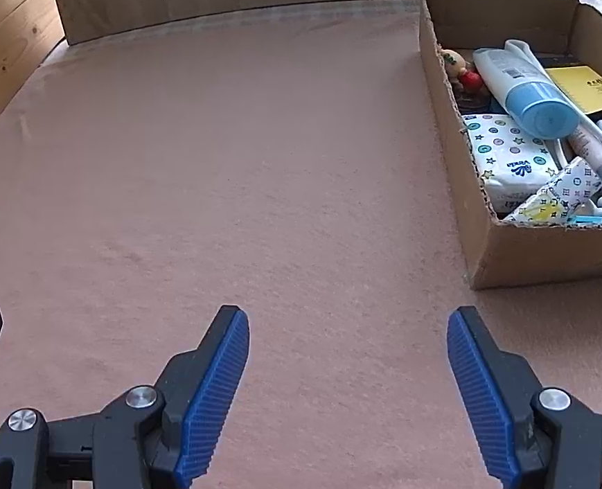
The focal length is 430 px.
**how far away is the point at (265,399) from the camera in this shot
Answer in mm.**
Roughly 211 mm from the viewpoint.

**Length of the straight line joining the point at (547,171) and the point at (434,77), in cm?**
I'd say 12 cm.

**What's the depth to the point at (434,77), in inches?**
The depth is 11 in.

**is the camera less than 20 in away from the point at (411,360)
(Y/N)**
Y

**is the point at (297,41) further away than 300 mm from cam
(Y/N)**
Y

